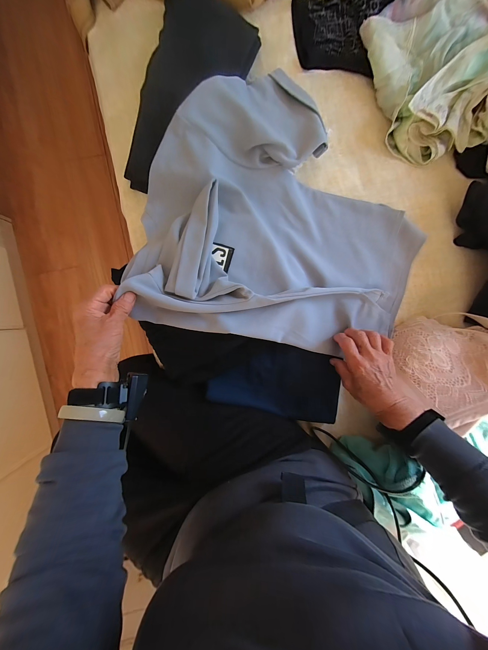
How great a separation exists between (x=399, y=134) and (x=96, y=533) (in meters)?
0.78

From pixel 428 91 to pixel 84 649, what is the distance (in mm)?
860

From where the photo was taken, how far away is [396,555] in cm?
26.6

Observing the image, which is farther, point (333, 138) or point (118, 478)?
point (333, 138)

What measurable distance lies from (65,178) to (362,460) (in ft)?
4.24

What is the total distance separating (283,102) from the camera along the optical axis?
1.351 ft

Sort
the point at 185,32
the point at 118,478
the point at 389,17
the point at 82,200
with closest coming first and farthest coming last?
the point at 118,478 < the point at 185,32 < the point at 389,17 < the point at 82,200

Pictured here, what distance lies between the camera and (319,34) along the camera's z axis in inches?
16.76

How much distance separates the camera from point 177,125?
351 millimetres

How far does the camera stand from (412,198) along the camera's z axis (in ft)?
1.50

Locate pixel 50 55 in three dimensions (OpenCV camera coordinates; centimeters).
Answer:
(-67.2, -93.9, 79.4)

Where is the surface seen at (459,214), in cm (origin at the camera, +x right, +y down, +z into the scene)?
(41.4, -21.2, 43.8)

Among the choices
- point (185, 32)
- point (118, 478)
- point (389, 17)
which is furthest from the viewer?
point (389, 17)

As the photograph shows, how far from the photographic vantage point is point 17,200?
2.930ft

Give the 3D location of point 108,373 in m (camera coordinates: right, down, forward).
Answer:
(-0.192, 0.069, 0.324)

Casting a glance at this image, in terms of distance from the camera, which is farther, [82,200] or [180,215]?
[82,200]

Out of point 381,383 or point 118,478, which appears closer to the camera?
point 118,478

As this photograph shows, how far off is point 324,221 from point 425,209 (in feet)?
0.69

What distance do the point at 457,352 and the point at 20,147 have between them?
1494 millimetres

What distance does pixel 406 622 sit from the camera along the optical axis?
6.01 inches

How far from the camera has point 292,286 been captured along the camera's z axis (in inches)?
15.90

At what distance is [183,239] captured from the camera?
36.7 cm

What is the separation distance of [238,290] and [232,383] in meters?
0.18
